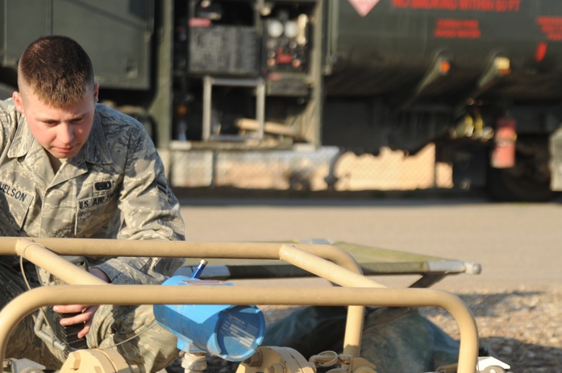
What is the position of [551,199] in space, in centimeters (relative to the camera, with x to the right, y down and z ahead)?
(390, 19, 1354)

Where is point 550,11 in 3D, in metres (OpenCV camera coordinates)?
(3.16, -2.05, 11.01)

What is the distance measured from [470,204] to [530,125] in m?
1.34

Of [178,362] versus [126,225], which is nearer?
[126,225]

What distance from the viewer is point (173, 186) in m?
12.8

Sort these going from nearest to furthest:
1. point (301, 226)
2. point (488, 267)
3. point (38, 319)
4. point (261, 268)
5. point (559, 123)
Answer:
1. point (38, 319)
2. point (261, 268)
3. point (488, 267)
4. point (301, 226)
5. point (559, 123)

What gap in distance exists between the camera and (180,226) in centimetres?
290

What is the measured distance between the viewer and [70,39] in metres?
2.66

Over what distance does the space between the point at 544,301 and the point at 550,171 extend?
784 cm

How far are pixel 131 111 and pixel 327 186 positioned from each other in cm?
576

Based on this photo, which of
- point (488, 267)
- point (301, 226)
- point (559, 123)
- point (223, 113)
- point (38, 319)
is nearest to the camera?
point (38, 319)

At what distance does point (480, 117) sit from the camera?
11.8 m

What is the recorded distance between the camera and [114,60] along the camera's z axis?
29.7 ft

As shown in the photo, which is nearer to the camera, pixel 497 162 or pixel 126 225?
pixel 126 225

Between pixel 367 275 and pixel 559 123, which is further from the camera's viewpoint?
pixel 559 123

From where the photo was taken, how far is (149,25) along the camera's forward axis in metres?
9.24

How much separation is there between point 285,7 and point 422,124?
2530 millimetres

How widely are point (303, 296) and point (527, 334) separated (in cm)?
306

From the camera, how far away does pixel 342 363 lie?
2.07 m

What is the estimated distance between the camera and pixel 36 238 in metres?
2.11

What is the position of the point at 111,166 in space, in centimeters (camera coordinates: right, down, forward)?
(-54, -6, 292)

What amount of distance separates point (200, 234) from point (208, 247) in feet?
16.8

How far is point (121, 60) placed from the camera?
29.8 feet
